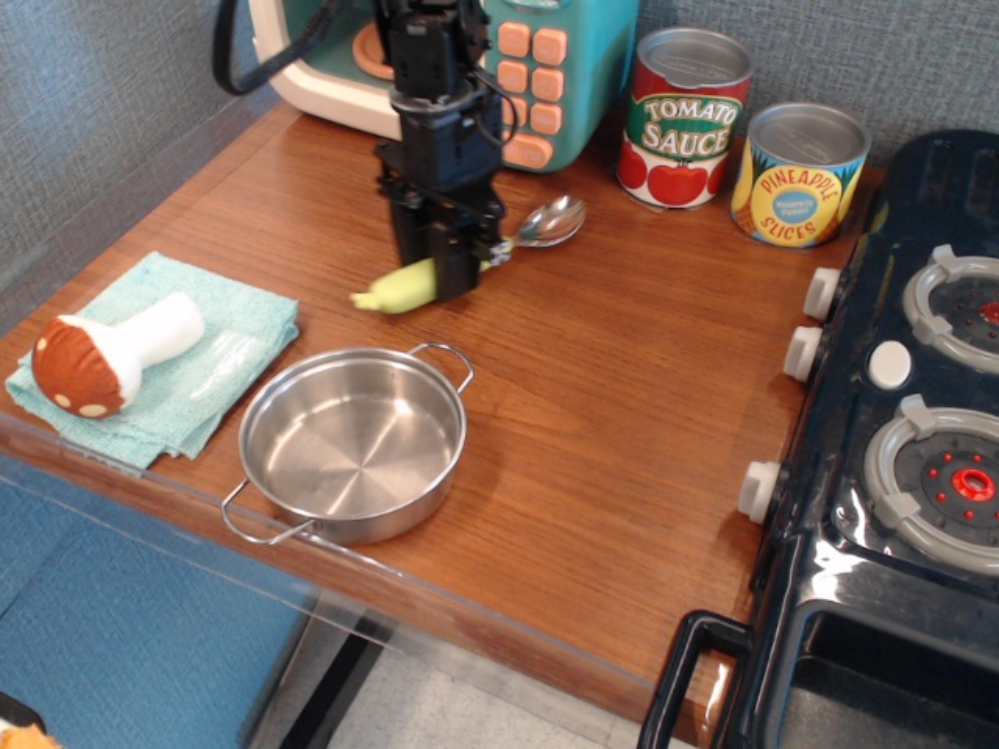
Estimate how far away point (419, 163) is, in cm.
47.2
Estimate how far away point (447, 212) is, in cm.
48.9
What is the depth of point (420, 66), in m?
0.44
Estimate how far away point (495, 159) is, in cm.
49.0
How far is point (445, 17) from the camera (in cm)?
43.3
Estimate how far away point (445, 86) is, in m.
0.44
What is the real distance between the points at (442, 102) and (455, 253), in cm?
7.6
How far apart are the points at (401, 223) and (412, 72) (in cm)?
8.9
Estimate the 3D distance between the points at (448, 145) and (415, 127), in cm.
1.8
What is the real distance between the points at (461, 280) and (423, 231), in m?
0.04
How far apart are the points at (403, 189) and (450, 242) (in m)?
0.05
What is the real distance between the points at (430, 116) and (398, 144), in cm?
6.6
